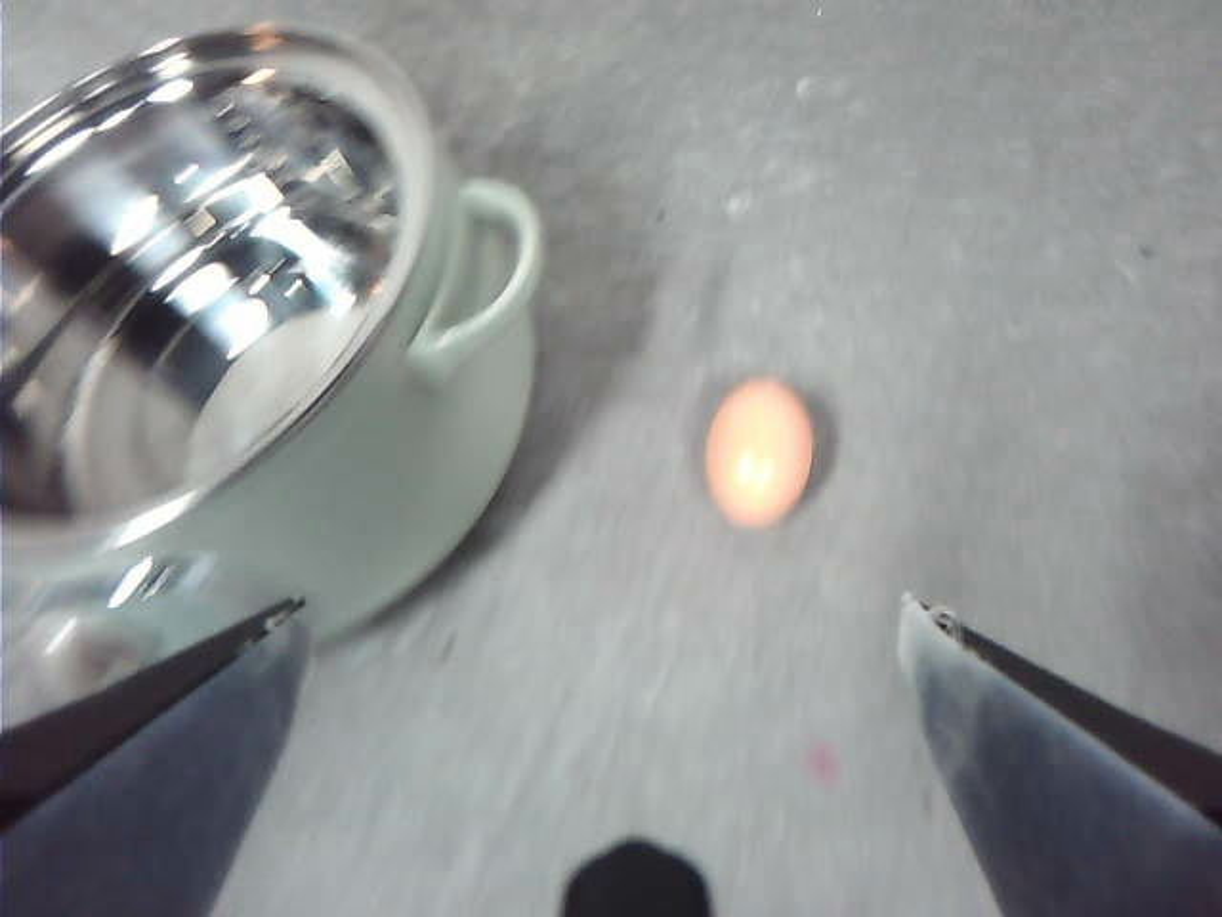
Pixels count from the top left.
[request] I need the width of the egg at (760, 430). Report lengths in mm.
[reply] 43mm
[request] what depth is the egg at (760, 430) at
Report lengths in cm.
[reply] 33.8cm
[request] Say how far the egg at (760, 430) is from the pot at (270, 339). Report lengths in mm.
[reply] 252mm
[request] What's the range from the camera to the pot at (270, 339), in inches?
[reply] 16.9in
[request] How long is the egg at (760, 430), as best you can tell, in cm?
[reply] 6.0cm
